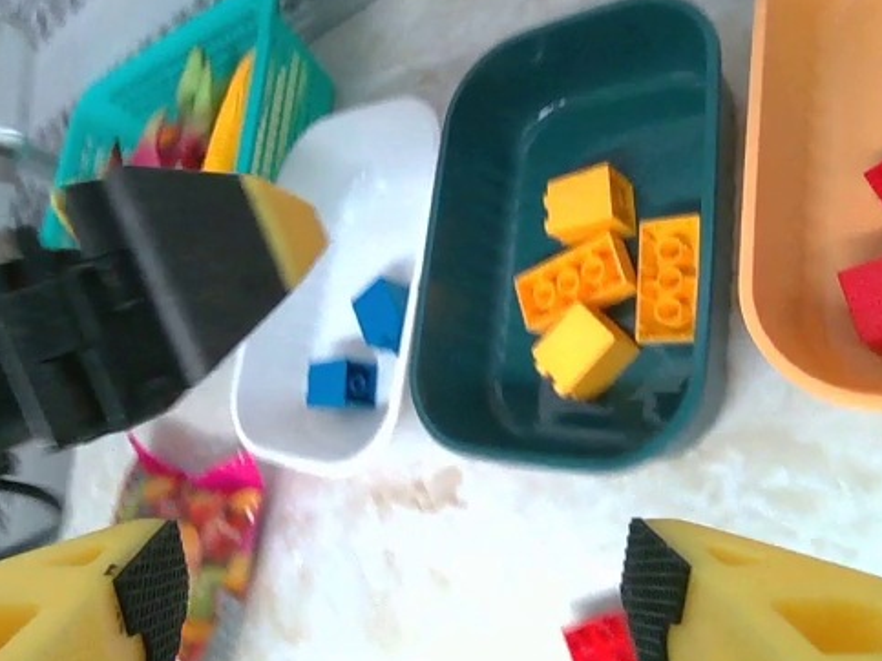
Pushing the yellow brick near (587, 349) in a straight line until it touches the blue brick near (378, 311): which way does the yellow brick near (587, 349) travel in the camera's view, left or right?
A) right
B) left
B
To list the yellow brick near (587, 349) after the blue brick near (378, 311) when naming things across the image from one edge to the other, which edge, left or right, do you begin at?
A) right
B) left
B
